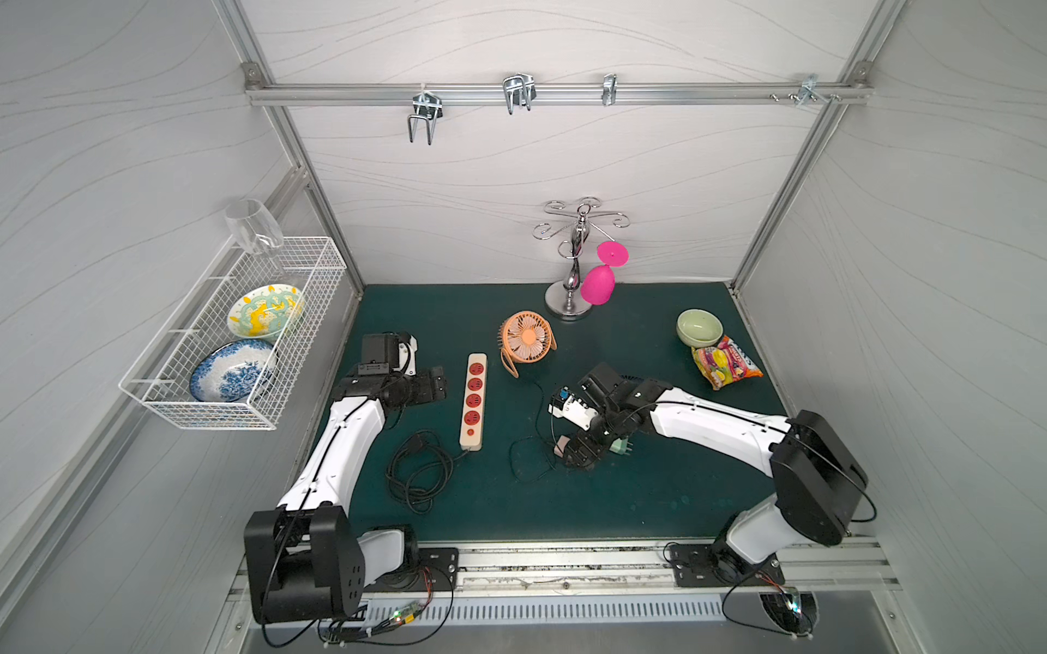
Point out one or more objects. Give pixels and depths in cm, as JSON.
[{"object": "blue white patterned plate", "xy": [228, 371], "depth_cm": 63.9}, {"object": "white wire basket", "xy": [242, 349], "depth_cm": 64.4}, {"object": "aluminium top rail", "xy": [256, 94], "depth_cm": 78.7}, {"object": "pink plastic goblet", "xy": [597, 288], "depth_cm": 101.7}, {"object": "chrome cup holder stand", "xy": [566, 300], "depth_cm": 118.9}, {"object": "yellow green patterned plate", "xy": [268, 310], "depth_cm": 72.3}]
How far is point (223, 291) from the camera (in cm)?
68.4
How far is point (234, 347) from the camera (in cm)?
63.9
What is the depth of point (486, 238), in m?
1.111
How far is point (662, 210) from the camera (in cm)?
106.9
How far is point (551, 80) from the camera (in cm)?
83.1
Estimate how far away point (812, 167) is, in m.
0.950
